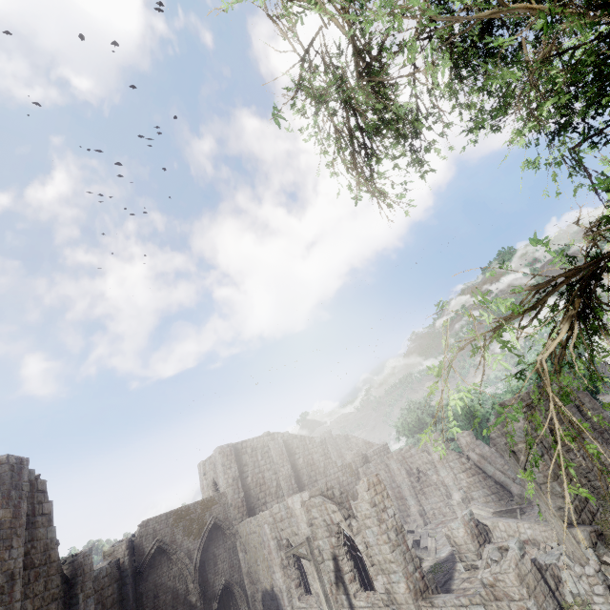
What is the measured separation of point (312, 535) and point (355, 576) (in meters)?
2.74

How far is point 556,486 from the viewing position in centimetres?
1409

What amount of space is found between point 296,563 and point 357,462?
49.8 ft

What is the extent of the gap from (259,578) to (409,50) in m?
28.2

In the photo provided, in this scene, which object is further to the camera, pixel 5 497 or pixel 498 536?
pixel 498 536

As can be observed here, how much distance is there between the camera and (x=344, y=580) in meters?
15.0

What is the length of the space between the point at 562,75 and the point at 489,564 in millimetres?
14083

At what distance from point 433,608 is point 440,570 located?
589 centimetres

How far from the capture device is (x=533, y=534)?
13352 millimetres

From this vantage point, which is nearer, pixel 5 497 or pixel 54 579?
pixel 5 497

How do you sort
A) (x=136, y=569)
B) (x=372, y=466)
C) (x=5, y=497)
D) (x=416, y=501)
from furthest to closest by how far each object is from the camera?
(x=372, y=466) > (x=416, y=501) > (x=136, y=569) > (x=5, y=497)

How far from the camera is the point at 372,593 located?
553 inches

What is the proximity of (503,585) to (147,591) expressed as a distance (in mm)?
20341

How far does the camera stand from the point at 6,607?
1054cm

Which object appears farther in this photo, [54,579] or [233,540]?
[233,540]

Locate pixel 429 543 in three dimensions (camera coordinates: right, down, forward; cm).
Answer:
(831, 1595, 2038)

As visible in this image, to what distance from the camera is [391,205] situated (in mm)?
3699

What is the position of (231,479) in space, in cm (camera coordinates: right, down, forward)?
(-613, 1451, 2530)

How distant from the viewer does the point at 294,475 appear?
1109 inches

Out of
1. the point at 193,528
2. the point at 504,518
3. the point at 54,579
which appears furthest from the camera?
the point at 193,528

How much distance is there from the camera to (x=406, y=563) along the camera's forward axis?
12.7m

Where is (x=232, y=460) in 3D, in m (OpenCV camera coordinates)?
(-6.28, 13.41, 26.25)

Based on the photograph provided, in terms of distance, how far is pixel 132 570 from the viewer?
61.4 ft
